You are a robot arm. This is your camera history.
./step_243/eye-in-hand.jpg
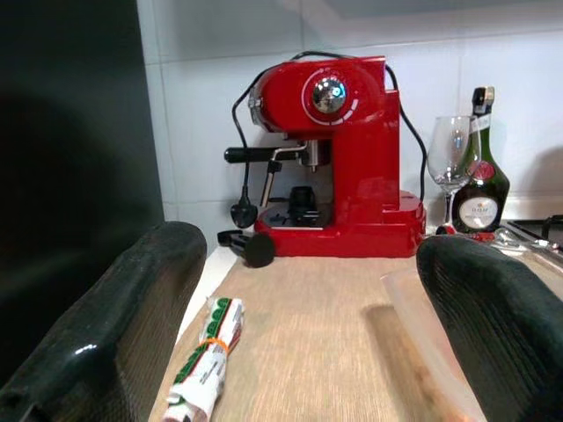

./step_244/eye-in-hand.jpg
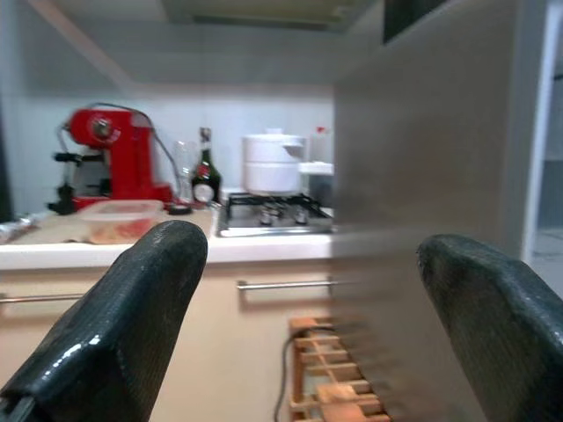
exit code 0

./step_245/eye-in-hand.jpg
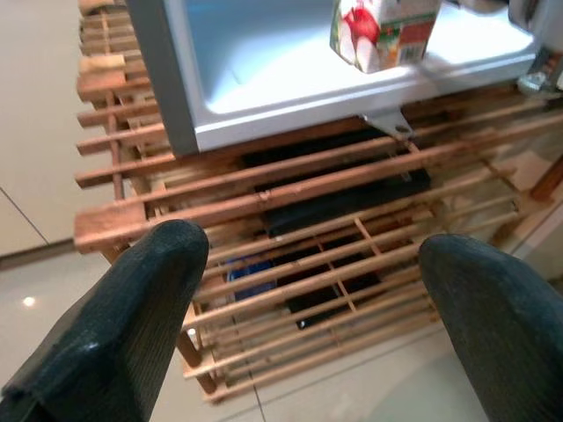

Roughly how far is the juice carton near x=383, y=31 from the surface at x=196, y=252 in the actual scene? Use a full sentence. The distance of the juice carton near x=383, y=31 from the surface at x=196, y=252 is about 0.302m.
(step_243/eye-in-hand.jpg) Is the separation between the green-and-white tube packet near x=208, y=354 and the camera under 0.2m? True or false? false
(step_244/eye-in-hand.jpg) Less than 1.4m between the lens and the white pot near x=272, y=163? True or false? true
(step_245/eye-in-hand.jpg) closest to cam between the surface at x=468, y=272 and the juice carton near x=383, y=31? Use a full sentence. Between the surface at x=468, y=272 and the juice carton near x=383, y=31, the one closer to the camera is the surface at x=468, y=272.
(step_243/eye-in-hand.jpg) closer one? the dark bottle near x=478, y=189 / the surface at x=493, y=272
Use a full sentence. Comparing how far the dark bottle near x=478, y=189 and the surface at x=493, y=272 are from the camera, the nearer is the surface at x=493, y=272.
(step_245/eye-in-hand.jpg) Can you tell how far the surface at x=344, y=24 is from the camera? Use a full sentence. The distance between the lens and the surface at x=344, y=24 is 0.336m.
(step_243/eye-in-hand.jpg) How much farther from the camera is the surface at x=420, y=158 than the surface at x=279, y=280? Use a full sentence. Relative to the surface at x=279, y=280, the surface at x=420, y=158 is further back by 0.208m.
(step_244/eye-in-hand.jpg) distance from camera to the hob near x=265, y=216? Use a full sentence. Relative to the camera, the hob near x=265, y=216 sits at a depth of 0.830m.
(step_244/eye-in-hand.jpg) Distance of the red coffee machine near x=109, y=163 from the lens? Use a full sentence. Looking through the camera, the red coffee machine near x=109, y=163 is about 0.949m away.
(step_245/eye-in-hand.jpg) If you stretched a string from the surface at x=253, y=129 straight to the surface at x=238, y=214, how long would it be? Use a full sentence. The distance separating the surface at x=253, y=129 and the surface at x=238, y=214 is roughly 0.080m.
